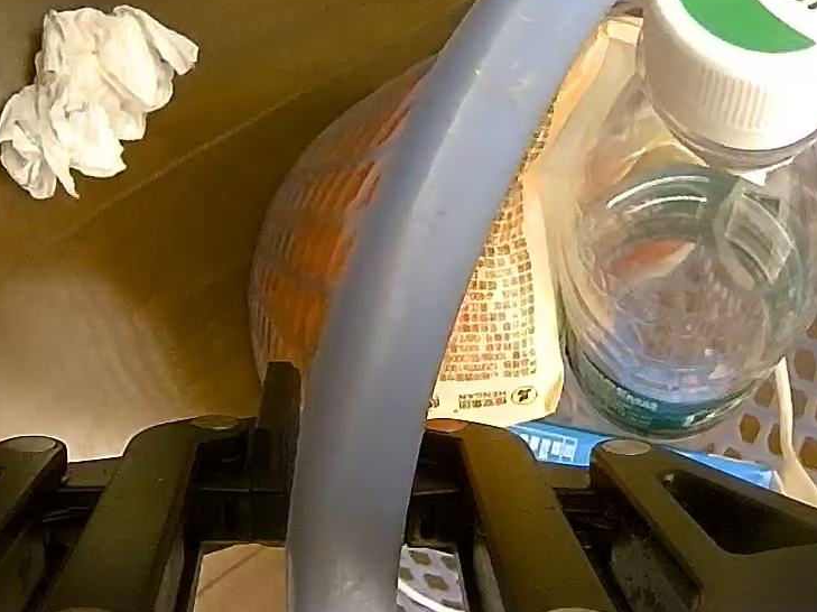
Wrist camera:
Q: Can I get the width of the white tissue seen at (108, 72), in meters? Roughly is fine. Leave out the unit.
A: 0.04
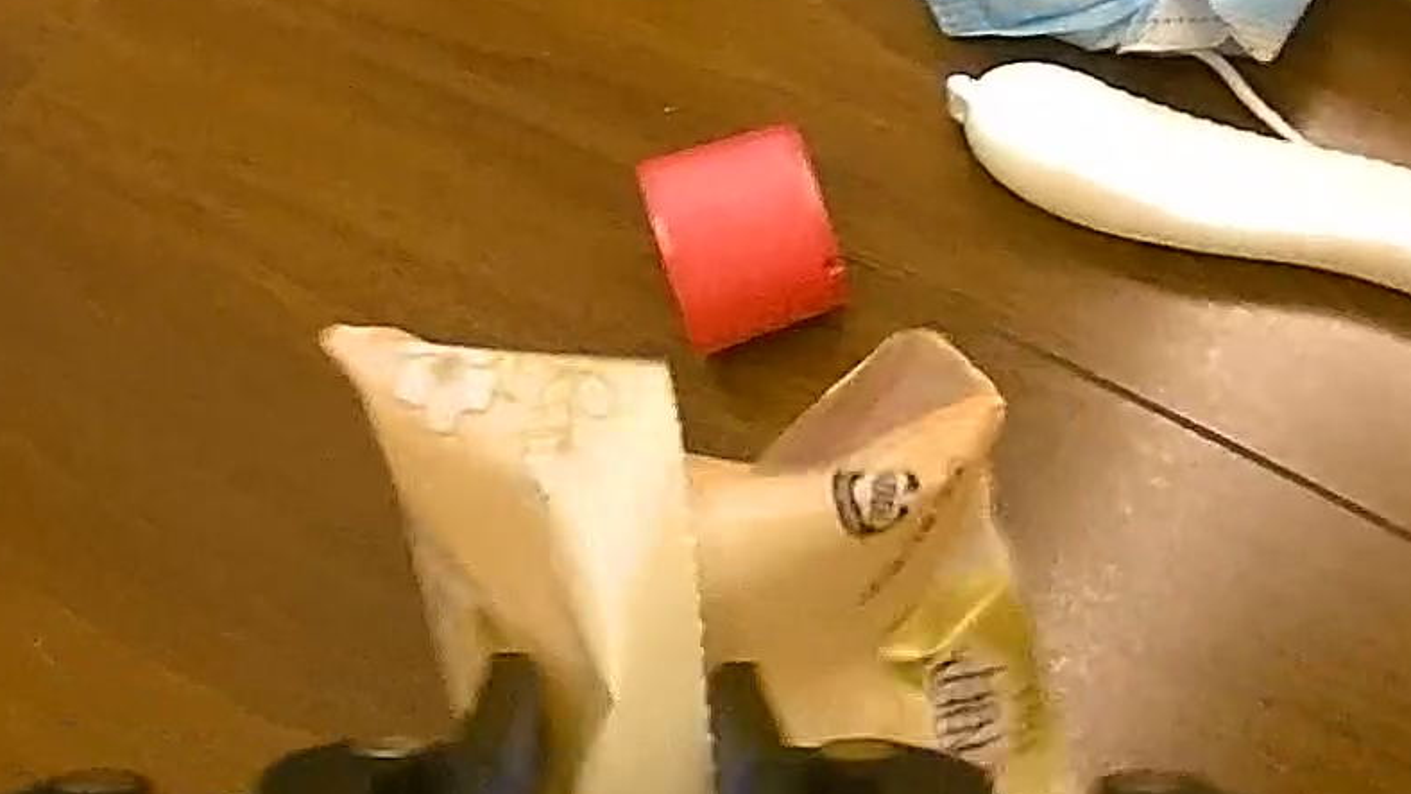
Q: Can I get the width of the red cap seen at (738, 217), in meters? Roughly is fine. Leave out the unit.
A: 0.03
